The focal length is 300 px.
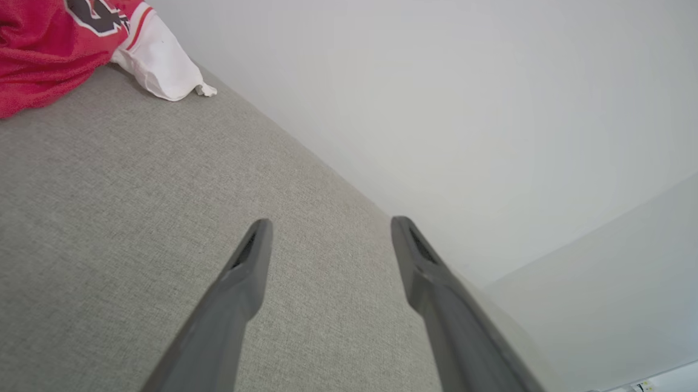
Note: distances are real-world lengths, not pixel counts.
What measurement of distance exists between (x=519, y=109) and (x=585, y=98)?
0.117 metres

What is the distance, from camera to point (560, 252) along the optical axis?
808 millimetres

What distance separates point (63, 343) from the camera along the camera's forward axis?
0.465 ft

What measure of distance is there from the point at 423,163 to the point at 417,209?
0.423 feet

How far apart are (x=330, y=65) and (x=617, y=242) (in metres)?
0.850

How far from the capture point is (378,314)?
0.973 ft

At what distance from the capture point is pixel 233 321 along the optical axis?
69mm

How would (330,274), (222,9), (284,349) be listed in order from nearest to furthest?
1. (284,349)
2. (330,274)
3. (222,9)

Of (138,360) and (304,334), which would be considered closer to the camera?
(138,360)

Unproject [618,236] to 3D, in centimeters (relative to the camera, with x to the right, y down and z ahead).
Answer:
(68.7, 10.4, 76.9)

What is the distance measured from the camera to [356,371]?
244mm

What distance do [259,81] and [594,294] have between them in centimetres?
104.6

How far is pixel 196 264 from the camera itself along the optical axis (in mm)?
208

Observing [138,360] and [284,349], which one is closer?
[138,360]

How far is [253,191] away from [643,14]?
66.3cm

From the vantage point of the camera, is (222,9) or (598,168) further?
(598,168)

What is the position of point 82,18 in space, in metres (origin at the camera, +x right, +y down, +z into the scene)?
(-0.198, -0.132, 0.196)

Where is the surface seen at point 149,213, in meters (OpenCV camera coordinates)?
(-0.144, 0.013, 0.207)

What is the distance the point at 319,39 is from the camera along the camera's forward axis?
487mm

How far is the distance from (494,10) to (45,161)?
0.581 m

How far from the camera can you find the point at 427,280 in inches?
2.97

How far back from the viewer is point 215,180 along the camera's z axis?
265 millimetres

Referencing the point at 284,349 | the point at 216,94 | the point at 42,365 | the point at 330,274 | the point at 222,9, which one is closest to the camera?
the point at 42,365
